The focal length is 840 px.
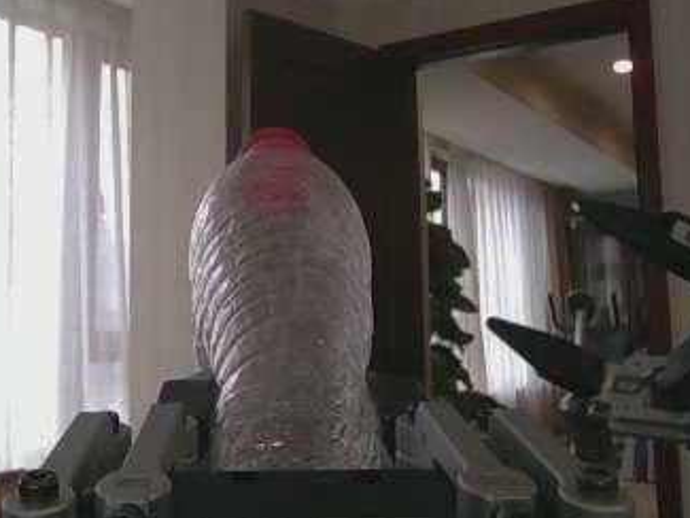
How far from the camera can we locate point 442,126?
3.16 metres

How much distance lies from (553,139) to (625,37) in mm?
472

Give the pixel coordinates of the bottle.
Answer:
(287, 311)

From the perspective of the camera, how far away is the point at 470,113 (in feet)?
10.06

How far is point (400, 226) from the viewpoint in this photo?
3.00 meters

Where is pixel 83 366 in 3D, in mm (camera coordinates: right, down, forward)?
(-1006, 414, 3167)

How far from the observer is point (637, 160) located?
8.615ft

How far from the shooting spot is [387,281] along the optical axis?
2.89 metres

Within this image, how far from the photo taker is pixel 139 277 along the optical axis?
8.839 ft

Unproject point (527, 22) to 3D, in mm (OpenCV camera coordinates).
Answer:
(594, -780, 2791)

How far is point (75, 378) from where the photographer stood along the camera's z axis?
10.276 ft

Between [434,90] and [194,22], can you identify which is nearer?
[194,22]

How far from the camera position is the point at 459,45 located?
2913 mm

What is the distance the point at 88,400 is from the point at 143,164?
97.1 centimetres

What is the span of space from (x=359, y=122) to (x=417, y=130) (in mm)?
290

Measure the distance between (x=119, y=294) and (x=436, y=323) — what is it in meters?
1.26
